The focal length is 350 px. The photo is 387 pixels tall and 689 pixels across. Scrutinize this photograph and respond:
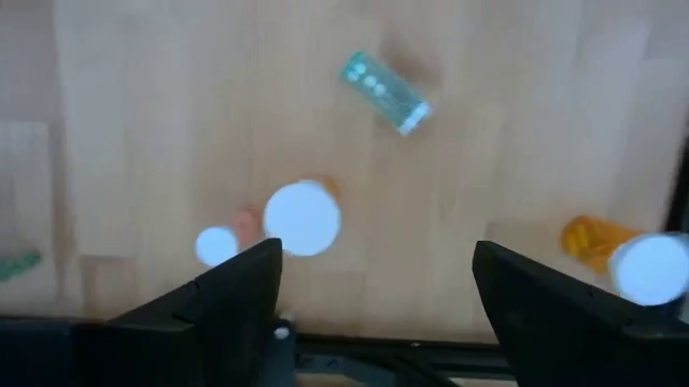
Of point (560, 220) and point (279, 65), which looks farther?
point (560, 220)

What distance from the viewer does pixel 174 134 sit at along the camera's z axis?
264 mm

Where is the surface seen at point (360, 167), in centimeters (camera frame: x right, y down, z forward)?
(1.0, -2.3, 26.7)

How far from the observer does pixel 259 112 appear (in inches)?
10.23

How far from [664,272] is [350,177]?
0.210 metres

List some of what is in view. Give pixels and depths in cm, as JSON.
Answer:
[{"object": "green bottle", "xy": [384, 91], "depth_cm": 24.0}, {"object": "white-capped orange bottle", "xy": [304, 218], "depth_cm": 20.8}]

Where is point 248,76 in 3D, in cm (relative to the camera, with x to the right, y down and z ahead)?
(-7.3, -8.8, 25.5)

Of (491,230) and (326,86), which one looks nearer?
(326,86)

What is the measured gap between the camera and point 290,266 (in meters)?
0.284

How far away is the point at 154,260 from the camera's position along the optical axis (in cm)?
28.4

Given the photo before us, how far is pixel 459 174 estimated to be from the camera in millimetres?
267

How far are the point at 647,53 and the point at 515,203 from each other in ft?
0.461

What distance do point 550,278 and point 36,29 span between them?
0.351m

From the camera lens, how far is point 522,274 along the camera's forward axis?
0.080 metres

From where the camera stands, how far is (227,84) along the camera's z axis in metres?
0.256

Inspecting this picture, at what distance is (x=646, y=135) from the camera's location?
0.261 m

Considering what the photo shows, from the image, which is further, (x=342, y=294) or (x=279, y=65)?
(x=342, y=294)

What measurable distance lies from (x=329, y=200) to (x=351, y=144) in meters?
0.072
